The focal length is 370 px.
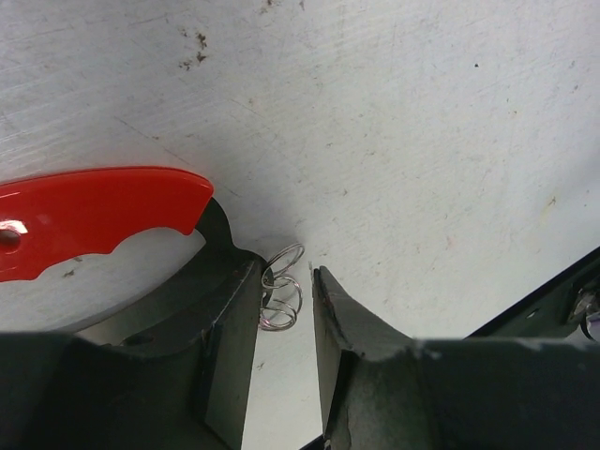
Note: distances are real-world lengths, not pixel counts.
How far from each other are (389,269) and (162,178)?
136 mm

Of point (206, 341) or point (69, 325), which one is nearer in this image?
point (206, 341)

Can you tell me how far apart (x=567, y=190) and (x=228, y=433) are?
0.285 m

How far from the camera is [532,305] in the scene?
34.9 centimetres

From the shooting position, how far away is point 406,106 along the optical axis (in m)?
0.154

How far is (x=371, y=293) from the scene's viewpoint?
0.691 feet

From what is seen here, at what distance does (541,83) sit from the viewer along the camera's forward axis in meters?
0.189

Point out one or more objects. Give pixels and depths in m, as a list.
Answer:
- keys (279, 305): 0.180 m
- white table (422, 141): 0.169 m

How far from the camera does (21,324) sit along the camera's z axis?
0.401ft

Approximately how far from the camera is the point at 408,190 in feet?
0.595

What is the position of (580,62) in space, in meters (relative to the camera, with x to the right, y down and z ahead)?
(0.152, -0.089, 0.196)

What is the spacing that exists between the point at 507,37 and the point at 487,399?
0.597 feet

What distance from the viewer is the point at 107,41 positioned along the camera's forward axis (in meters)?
0.096

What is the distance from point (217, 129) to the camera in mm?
122

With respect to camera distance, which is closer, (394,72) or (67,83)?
(67,83)

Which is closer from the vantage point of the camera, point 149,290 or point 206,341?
point 206,341

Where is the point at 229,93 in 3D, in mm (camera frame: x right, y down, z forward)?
(-22, -43, 117)
